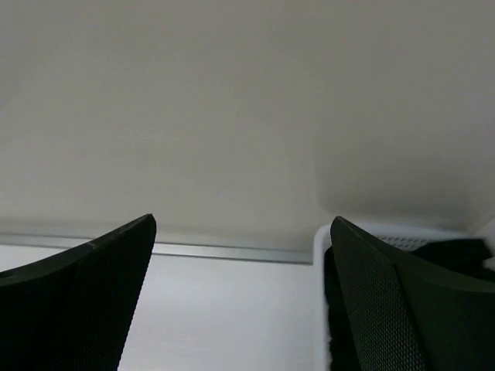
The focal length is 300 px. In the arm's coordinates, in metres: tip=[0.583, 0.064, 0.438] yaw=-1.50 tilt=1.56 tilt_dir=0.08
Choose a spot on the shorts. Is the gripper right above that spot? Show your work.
Shorts: pixel (332, 331)
Where the gripper would land: (253, 365)
Offset right in the image ~ 0.118 m
Offset up in the image ~ 0.035 m
Image right, in the arm's axes = (cos(yaw), sin(yaw)) = (cos(-1.50), sin(-1.50)) = (0.071, -0.997)
Image up, in the arm's axes = (-sin(yaw), cos(yaw)) = (0.997, 0.071)
Move = offset right * image right + offset up * image up = 0.118 * (0.071, -0.997) + 0.035 * (0.997, 0.071) = (0.043, -0.115) m
Goal = tip + move = (0.583, 0.064) + (0.043, -0.115) = (0.626, -0.051) m
Length of the move = sqrt(0.043**2 + (-0.115)**2) = 0.123 m
Lined up (within 0.02 m)? 0.123 >= 0.02, so no
